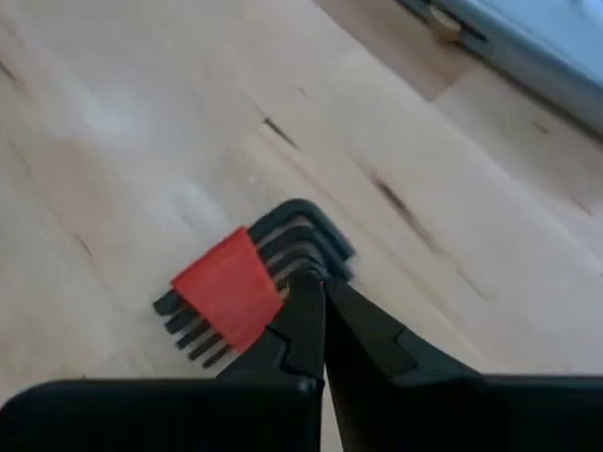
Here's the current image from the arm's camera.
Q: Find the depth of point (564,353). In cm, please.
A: 11.9 centimeters
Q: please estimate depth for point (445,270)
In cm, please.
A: 12.7 centimeters
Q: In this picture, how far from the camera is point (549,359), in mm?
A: 118 millimeters
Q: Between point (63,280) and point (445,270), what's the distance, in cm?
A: 12.7 centimeters
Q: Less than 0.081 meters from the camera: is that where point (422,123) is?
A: No
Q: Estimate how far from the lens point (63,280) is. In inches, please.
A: 5.4 inches
